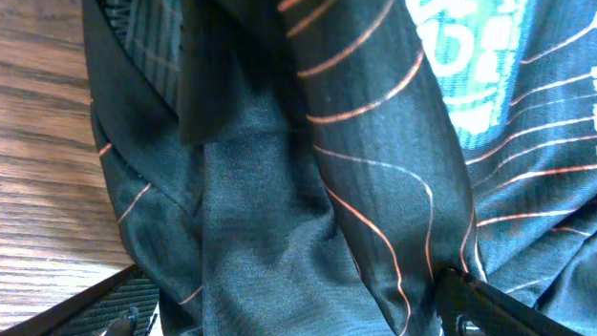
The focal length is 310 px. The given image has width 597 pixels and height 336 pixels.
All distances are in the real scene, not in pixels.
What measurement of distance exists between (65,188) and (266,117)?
54mm

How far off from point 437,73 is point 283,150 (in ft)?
0.12

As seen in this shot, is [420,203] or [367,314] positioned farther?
[367,314]

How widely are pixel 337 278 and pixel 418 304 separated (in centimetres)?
2.4

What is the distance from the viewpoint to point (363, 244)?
0.07m

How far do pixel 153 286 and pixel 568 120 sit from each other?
126 mm

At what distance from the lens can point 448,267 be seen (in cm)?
8.6

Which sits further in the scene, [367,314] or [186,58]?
[367,314]

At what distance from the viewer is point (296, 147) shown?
7.7 centimetres

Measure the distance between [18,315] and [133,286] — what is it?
43 millimetres

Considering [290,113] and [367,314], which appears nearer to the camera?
[290,113]

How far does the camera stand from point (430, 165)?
0.07 m

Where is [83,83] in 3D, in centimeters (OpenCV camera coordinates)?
(-4.7, -1.8, 6.7)

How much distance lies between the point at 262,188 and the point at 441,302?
0.210 ft

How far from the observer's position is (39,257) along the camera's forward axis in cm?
8.5

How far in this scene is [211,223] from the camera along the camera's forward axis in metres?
0.08

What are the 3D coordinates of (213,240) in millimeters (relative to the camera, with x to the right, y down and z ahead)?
(-22, 18, 79)

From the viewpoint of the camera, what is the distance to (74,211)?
0.08 meters

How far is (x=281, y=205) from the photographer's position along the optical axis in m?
0.08

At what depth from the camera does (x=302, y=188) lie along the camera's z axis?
0.264ft

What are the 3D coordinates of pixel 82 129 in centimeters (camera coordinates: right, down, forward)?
(-5.0, -0.9, 7.1)
